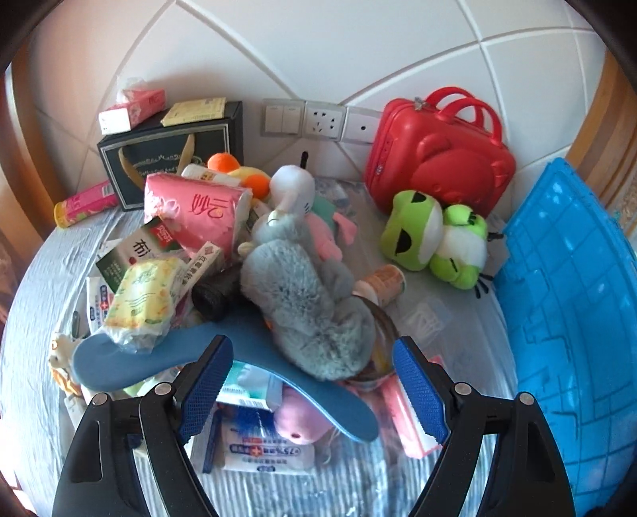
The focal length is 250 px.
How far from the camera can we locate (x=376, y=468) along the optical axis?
0.24 meters

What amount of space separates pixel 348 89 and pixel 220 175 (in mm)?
323

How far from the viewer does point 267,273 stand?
0.644 ft

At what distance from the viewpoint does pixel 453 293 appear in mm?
405

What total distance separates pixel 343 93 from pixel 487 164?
12.29 inches

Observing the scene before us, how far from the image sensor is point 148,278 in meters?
0.16

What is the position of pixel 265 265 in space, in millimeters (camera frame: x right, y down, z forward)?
(-40, -6, 199)

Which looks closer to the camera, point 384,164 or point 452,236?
point 452,236

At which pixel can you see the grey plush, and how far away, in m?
(303, 294), 0.187 m

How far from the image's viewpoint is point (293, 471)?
0.21m

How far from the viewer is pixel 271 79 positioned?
0.36 metres

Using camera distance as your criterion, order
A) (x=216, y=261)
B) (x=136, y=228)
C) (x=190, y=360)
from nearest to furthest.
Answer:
1. (x=190, y=360)
2. (x=216, y=261)
3. (x=136, y=228)

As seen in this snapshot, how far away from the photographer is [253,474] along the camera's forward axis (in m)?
0.22

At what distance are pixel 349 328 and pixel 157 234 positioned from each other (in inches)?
8.05

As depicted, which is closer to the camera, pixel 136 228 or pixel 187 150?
pixel 187 150

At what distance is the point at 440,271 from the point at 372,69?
405 mm

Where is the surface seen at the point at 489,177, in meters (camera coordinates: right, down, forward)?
(0.336, -0.183, 0.361)

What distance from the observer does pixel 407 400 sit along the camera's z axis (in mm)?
249
